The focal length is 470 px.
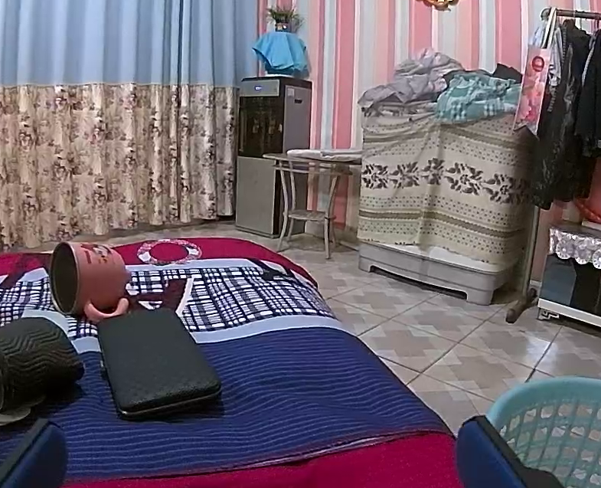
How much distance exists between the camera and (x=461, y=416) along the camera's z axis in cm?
114.8

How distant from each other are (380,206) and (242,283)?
1.738 meters

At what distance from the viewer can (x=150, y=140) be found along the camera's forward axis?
8.944 feet

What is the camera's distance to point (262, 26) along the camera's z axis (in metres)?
3.071

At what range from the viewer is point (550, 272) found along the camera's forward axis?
181.4 cm

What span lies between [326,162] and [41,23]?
1739mm

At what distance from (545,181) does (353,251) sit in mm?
1265

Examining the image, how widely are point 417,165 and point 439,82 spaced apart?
15.80 inches

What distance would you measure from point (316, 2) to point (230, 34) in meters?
0.617

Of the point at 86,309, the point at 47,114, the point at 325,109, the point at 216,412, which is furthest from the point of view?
the point at 325,109

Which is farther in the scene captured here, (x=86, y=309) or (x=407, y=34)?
(x=407, y=34)

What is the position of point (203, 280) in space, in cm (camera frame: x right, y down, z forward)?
(-11.4, 4.2, 54.5)

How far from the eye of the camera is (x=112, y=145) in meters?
2.568

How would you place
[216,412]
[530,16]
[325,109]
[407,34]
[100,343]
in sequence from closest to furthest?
[216,412] < [100,343] < [530,16] < [407,34] < [325,109]

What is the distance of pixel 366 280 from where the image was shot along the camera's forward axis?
2.203 meters

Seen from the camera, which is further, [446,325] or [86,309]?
[446,325]

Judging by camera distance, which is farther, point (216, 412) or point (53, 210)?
point (53, 210)

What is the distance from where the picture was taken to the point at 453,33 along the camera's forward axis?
228.0cm

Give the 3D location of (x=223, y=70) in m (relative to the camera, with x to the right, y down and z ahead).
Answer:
(-0.488, -1.162, 2.964)

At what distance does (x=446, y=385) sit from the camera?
4.279ft

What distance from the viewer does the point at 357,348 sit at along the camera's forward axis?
42.9 cm

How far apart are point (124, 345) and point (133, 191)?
99.96 inches

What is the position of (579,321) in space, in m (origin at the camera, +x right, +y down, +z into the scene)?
(1.227, 0.309, 1.786)
